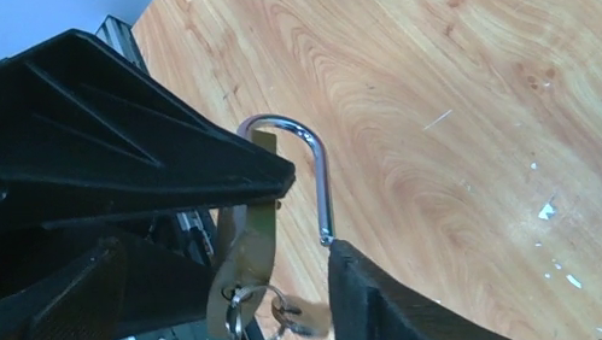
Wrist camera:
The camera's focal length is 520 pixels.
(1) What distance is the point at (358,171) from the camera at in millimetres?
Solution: 400 mm
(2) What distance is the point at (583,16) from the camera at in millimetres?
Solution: 331 mm
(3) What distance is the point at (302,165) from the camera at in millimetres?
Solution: 435 mm
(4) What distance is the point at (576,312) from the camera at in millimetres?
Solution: 297 mm
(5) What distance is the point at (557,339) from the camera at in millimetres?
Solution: 299 mm
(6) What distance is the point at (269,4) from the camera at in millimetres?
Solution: 500 mm
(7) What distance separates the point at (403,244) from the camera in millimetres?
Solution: 365 mm
